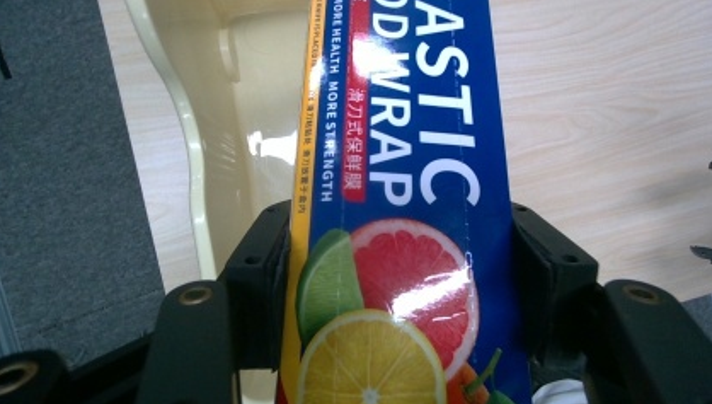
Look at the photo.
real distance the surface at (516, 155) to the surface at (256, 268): 0.423 m
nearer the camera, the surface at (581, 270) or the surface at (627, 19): the surface at (581, 270)
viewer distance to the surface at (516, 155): 0.433 m
